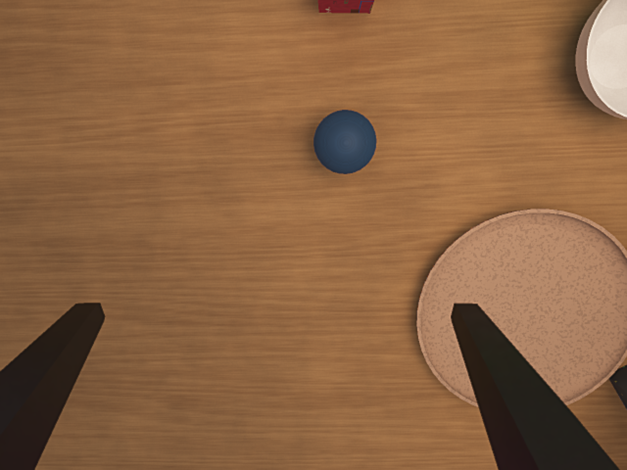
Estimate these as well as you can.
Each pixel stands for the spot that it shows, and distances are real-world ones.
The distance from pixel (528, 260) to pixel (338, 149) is 17 cm.
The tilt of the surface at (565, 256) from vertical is 90°.
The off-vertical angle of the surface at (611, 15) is 50°.
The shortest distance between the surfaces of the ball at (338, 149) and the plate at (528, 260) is 9 cm.
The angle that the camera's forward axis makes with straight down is 13°.
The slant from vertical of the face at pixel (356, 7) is 0°.
